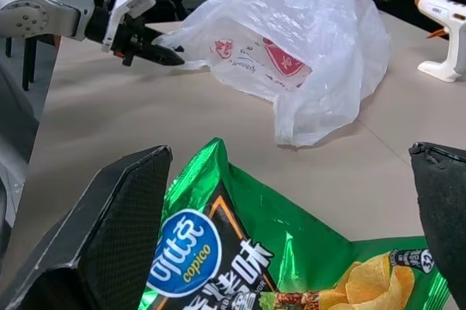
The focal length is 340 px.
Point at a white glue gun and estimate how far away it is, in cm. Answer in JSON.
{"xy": [461, 19], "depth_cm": 50.6}
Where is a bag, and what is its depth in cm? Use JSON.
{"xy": [298, 40], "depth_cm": 42.9}
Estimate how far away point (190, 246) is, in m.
0.204
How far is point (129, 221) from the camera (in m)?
0.070
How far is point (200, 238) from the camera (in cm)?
20.5
